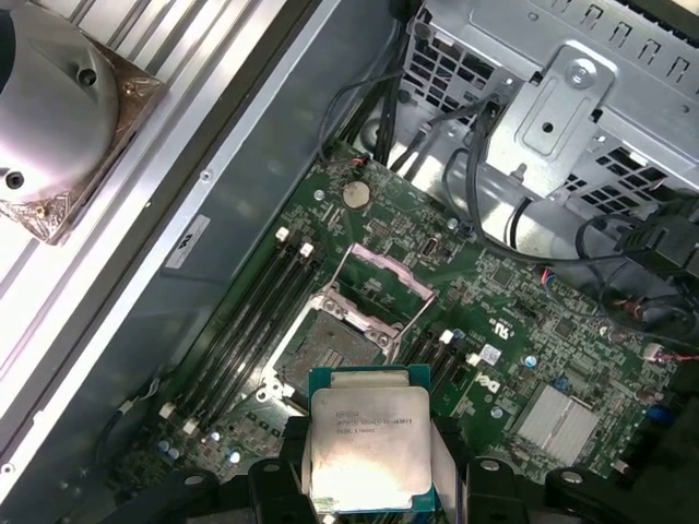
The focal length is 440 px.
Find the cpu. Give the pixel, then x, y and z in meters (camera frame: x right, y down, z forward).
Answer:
(366, 442), at (0.007, 0.061, 0.151)

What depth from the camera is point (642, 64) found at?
241 millimetres

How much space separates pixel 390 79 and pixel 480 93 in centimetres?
7.7

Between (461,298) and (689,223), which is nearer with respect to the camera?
(689,223)

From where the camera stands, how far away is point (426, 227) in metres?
0.321

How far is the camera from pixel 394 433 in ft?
0.498

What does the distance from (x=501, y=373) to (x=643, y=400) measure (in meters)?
0.104

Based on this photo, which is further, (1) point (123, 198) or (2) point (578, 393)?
(1) point (123, 198)

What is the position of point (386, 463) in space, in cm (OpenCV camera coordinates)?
(1.4, 6.8, 15.0)

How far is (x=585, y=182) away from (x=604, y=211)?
0.035 m

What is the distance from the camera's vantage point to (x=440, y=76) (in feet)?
0.957

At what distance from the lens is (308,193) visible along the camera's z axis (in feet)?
1.061

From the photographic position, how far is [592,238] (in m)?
0.332

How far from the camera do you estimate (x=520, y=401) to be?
31.1 centimetres

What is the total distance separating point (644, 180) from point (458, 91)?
0.425 ft

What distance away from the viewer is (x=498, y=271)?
31.7 cm

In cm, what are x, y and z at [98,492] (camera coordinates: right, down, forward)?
(-15.2, 13.8, 26.2)

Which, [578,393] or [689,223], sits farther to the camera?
[578,393]
